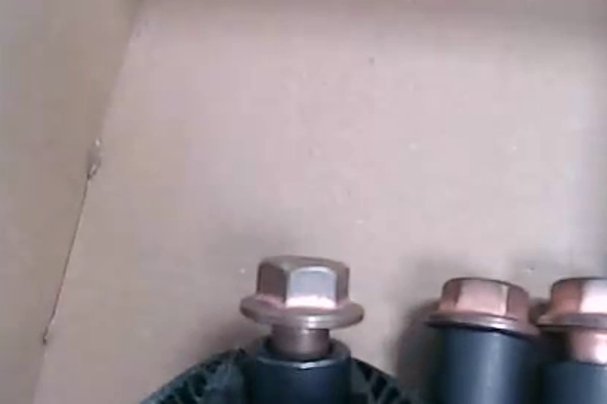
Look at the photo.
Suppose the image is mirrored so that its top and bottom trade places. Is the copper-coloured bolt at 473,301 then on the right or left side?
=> Right.
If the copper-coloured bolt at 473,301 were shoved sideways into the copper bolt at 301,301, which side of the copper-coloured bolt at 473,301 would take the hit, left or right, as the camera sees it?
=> Left.
